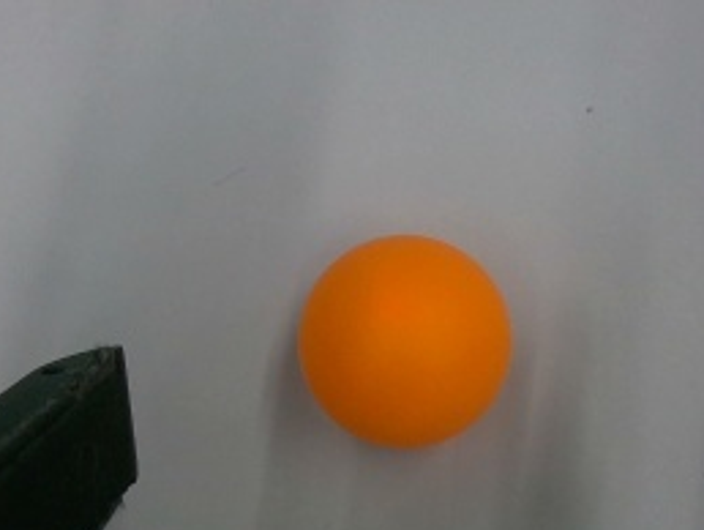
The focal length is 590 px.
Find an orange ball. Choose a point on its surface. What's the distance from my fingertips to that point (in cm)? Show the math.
Where the fingertips would meet: at (418, 367), depth ~ 11.4 cm
Orange ball: at (405, 340), depth ~ 10.1 cm
Ahead = object depth - fingertip depth = 10.1 - 11.4 = -1.3 cm
Right of the fingertips ~ -0.3 cm
Down from the fingertips ~ -0.5 cm
Distance = sqrt(ahead**2 + right**2 + down**2) = sqrt((-1.3)**2 + (-0.3)**2 + (-0.5)**2) = 1.4 cm
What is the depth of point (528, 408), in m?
0.134
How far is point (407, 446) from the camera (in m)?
0.112
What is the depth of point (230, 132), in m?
0.154
